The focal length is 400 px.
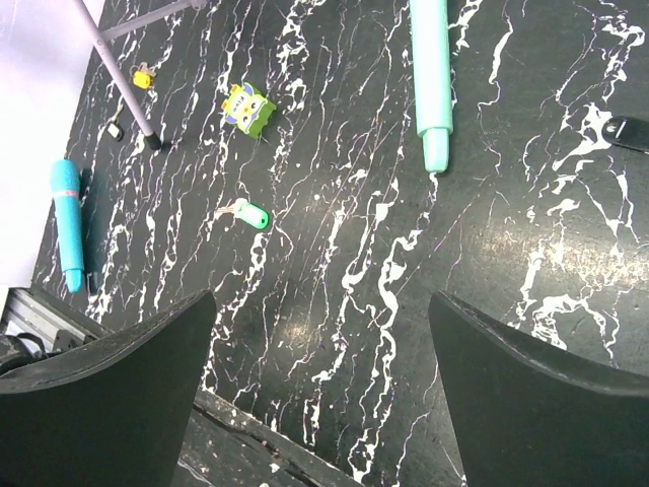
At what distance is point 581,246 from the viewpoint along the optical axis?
305 millimetres

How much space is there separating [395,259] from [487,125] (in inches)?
5.75

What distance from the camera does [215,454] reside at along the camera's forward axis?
0.469 m

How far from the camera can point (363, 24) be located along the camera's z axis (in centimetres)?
44.0

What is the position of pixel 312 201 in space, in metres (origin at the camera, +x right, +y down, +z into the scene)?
(-0.013, -0.051, 0.442)

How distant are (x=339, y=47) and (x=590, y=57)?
0.825ft

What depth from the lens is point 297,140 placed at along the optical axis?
1.527 feet

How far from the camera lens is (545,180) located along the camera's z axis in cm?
32.5

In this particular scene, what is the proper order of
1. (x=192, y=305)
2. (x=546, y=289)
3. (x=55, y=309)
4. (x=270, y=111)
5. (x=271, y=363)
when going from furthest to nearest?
(x=55, y=309)
(x=270, y=111)
(x=271, y=363)
(x=546, y=289)
(x=192, y=305)

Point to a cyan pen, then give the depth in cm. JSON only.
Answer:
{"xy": [66, 218], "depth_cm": 66.4}

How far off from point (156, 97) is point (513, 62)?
519 millimetres

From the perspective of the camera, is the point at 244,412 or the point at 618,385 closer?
the point at 618,385

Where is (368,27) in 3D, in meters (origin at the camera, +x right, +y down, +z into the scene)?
(0.048, -0.242, 0.436)

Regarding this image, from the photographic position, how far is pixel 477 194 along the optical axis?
1.154 feet

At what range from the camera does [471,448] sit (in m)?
0.109

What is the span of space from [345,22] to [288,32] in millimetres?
83

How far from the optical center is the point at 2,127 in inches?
27.83

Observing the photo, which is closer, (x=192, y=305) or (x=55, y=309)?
(x=192, y=305)
